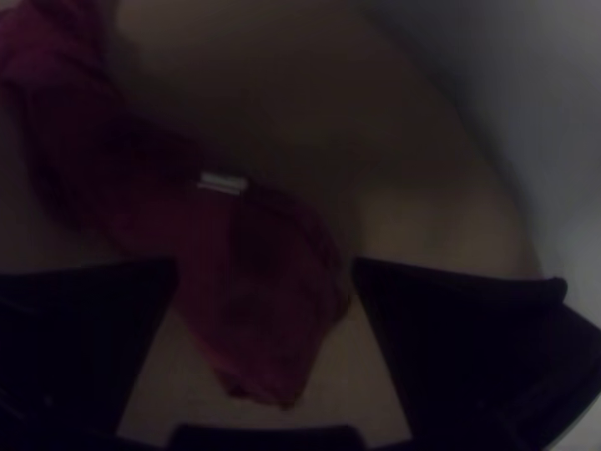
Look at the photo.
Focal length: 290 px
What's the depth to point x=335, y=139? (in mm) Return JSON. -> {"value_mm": 260}
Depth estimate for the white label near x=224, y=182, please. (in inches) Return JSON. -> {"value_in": 8.3}
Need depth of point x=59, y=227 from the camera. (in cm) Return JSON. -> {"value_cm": 16.2}
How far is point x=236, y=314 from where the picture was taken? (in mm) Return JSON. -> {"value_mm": 194}
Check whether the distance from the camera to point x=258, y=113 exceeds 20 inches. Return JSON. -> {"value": false}
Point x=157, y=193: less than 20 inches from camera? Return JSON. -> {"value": true}
